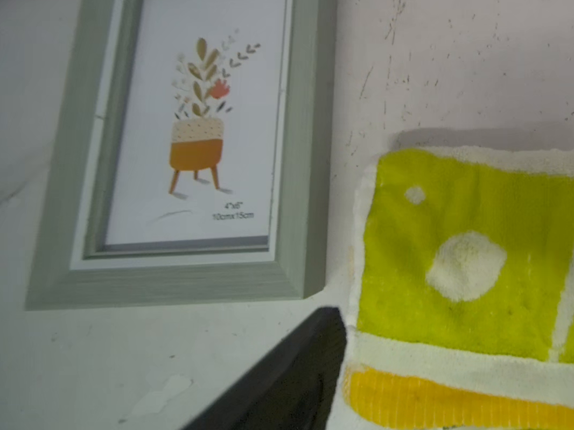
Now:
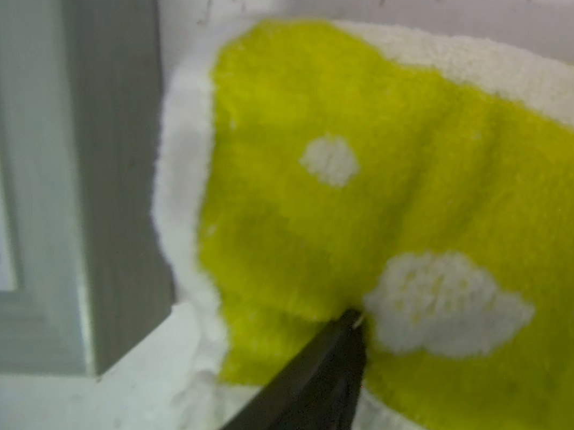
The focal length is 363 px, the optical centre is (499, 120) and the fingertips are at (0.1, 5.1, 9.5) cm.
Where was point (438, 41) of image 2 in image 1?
[454, 148]
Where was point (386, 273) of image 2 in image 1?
[445, 243]
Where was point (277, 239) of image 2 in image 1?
[391, 229]
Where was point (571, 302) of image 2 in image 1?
[520, 245]
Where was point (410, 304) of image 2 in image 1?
[457, 257]
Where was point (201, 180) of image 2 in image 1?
[369, 205]
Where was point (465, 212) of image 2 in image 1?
[471, 212]
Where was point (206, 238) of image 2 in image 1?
[367, 227]
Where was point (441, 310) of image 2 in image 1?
[470, 258]
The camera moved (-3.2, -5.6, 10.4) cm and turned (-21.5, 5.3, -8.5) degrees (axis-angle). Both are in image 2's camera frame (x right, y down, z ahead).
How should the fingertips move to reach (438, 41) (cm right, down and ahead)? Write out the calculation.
Match in image 1: (454, 148)
Lens distortion: small, but non-square pixels can throw off triangulation
Estimated depth ≈ 8.4 cm
Right of the camera = (x − centre x) × depth / focal length = (438 − 499) × 8.4 / 363 = -1.4 cm
Down from the camera = (y − centre y) × depth / focal length = (41 − 120) × 8.4 / 363 = -1.8 cm
Offset = (right, down, depth) − fingertips = (-1.4, -1.8, 8.4) − (0.1, 5.1, 9.5) = (-1.5, -6.9, -1.1) cm
Would the fingertips close on that exact spot? no
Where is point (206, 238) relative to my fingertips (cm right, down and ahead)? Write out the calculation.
Match in image 1: (367, 227)
Lens distortion: small
With the camera's turn undone = (367, 227) rotated by (21.5, -5.3, 8.5) degrees = (327, 66)
Disparity in y = 66 − 238 = -172 px
Pixels from centre = 66 − 120 = -54 px
Depth = (focal length × move down − pixels from centre × move ahead) / disparity = (363 × (-5.6) − (-54) × 10.4) / (-172) = (-2032.8 − (-561.6)) / (-172) = -1471.2 / (-172) = 8.6 cm
Right of the camera ≈ -6.9 cm
Down from the camera ≈ 2.6 cm
Offset = (right, down, depth) − fingertips = (-6.9, 2.6, 8.6) − (0.1, 5.1, 9.5) = (-7.0, -2.5, -0.9) cm
Would the fingertips close on that exact spot? no
